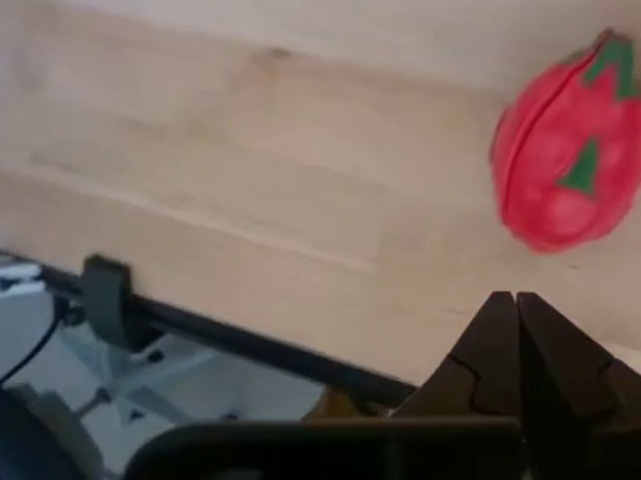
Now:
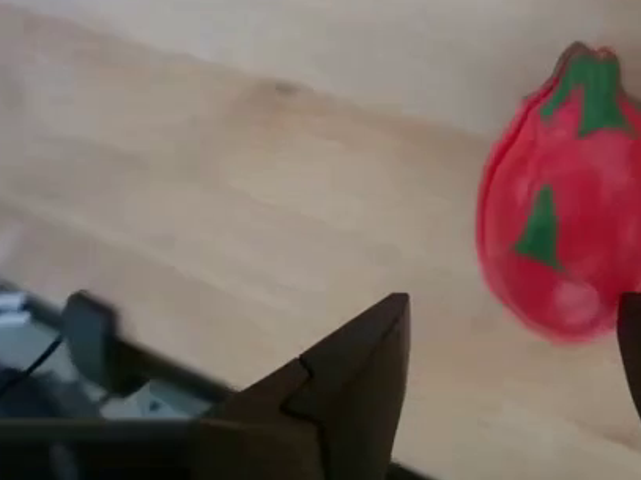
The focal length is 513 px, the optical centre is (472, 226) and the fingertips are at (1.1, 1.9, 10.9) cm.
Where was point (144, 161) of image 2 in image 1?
[155, 128]
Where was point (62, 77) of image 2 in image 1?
[72, 56]
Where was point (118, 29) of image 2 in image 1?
[125, 9]
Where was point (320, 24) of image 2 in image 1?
out of view
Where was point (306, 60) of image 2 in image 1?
[302, 27]
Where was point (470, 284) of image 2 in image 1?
[467, 214]
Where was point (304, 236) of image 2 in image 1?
[307, 183]
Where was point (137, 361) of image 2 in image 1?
[151, 315]
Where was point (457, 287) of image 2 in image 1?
[454, 217]
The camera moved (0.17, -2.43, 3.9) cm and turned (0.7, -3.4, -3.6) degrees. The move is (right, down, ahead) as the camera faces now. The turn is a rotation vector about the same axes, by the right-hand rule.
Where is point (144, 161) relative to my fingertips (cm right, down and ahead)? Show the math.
In image 1: (155, 128)
Lens distortion: small
Corrected for the turn = (155, 128) rotated by (-0.7, 3.4, 3.6) degrees = (203, 120)
Shift in x = 203 − 144 = 59 px
Pixels from centre = 203 − 472 = -269 px
Depth = (focal length × move right − pixels from centre × move ahead) / shift = (513 × 0.17 − (-269) × 3.9) / 59 = (87.21 − (-1049.1)) / 59 = 1136.31 / 59 = 19.3 cm
Right of the camera ≈ -12.5 cm
Down from the camera ≈ -2.5 cm
From the fingertips = (right, down, depth) − fingertips = (-12.5, -2.5, 19.3) − (1.1, 1.9, 10.9) = (-13.6, -4.4, 8.4) cm
Is that point where the fingertips would close? no
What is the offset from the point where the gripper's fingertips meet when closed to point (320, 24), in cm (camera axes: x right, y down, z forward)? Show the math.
In image 1: out of view, so can't triangulate
Depth ≈ 14.9 cm
Right of the camera = (x − centre x) × depth / focal length = (320 − 472) × 14.9 / 513 = -4.4 cm
Down from the camera = (y − centre y) × depth / focal length = (24 − 226) × 14.9 / 513 = -5.9 cm
From the fingertips = (right, down, depth) − fingertips = (-4.4, -5.9, 14.9) − (1.1, 1.9, 10.9) = (-5.5, -7.8, 4.0) cm
Is that point where the fingertips would close? no
